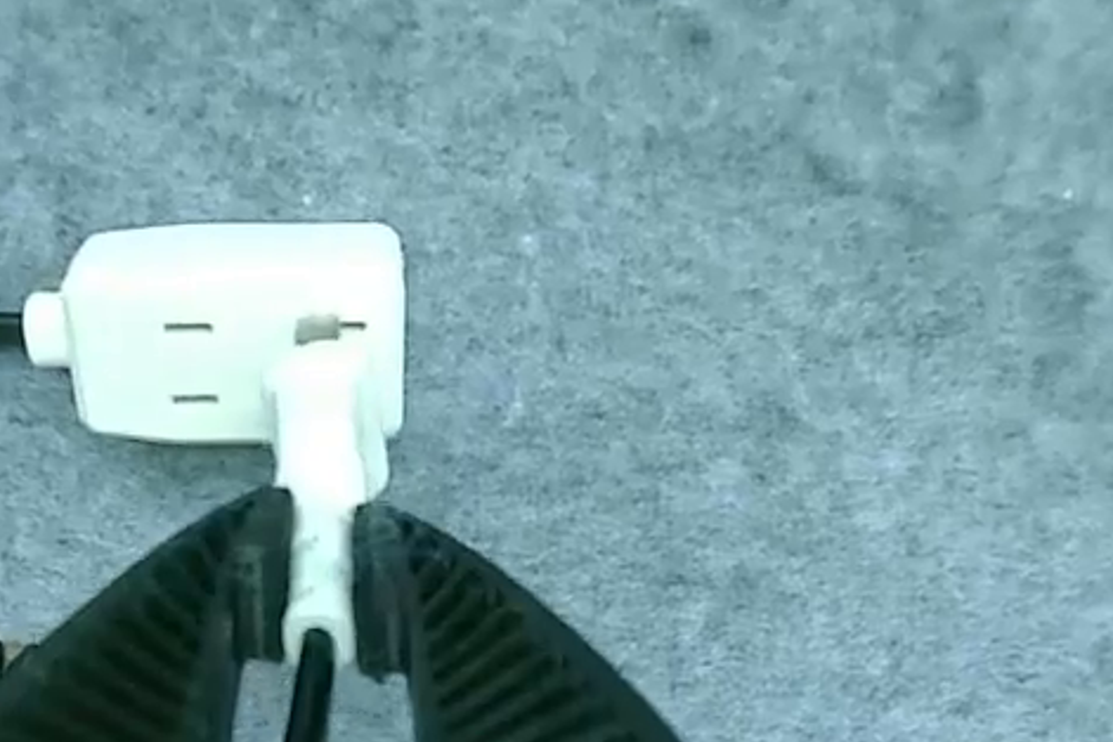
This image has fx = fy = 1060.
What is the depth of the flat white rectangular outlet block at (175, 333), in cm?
15.6
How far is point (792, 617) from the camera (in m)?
0.204
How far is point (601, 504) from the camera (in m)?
0.189
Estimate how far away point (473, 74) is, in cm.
15.3
